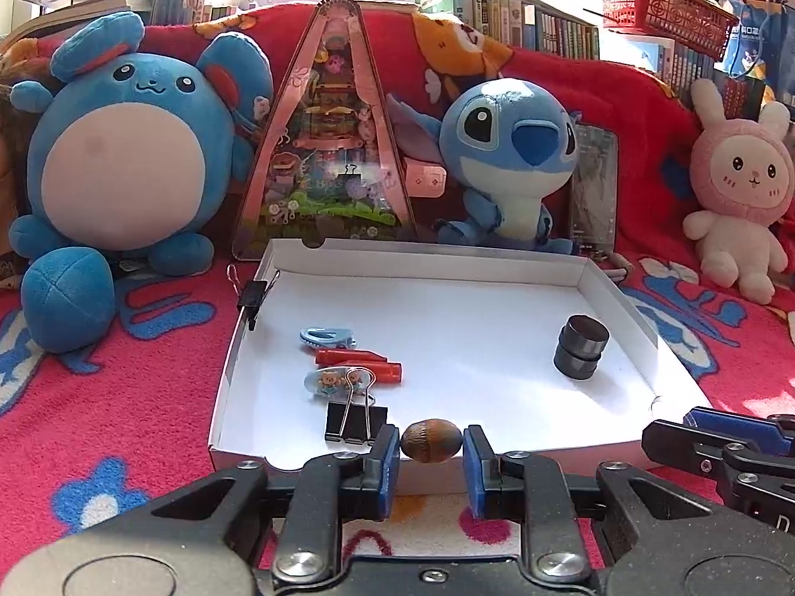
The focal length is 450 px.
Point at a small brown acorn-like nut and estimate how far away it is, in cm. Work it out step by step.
Position in the image: (431, 439)
Endpoints: (431, 418), (431, 462)
Span in the image = 462 - 418 = 44 px
True span ≈ 1.5 cm
Distance = focal length · true span / span in the image = 450 · 1.5 / 44 = 15.3 cm
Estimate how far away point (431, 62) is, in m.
0.422
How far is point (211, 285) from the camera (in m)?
0.341
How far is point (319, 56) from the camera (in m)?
0.307
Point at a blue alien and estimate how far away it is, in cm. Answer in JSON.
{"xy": [508, 149], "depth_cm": 37.7}
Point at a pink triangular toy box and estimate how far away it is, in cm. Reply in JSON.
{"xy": [333, 149], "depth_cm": 36.7}
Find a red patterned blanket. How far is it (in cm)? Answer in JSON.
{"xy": [80, 405], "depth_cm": 21.0}
